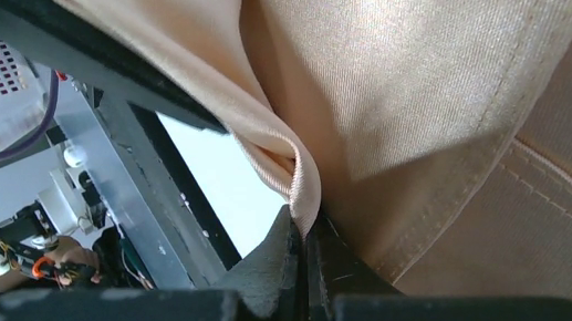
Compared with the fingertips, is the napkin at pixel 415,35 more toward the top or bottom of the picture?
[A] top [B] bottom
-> [A] top
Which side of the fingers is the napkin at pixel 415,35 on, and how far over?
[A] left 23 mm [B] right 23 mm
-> [B] right 23 mm
